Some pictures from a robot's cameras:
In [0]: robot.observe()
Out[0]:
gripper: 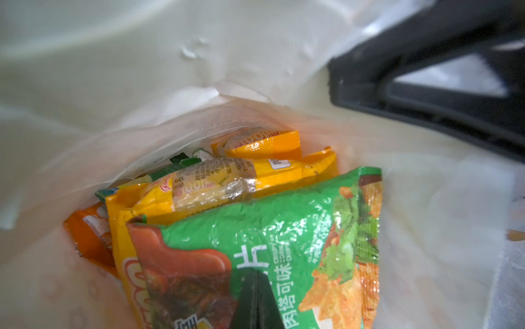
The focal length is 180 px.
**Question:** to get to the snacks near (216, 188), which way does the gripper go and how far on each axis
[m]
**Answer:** 0.022 to the left, 0.031 up and 0.034 forward

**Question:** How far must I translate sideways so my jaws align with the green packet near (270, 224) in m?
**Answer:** 0.010 to the right

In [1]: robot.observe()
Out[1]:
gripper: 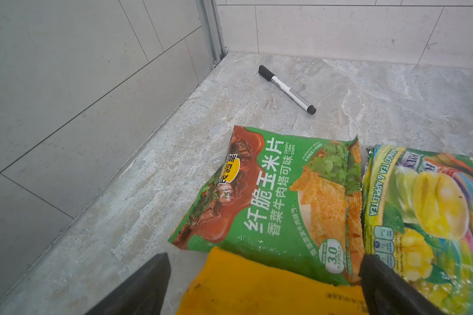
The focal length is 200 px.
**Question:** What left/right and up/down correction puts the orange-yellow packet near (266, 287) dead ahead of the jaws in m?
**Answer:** 0.002 to the right and 0.027 down

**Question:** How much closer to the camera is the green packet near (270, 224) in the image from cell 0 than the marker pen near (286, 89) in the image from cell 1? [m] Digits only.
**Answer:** 0.203

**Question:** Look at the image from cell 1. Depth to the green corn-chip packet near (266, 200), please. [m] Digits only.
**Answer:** 0.167

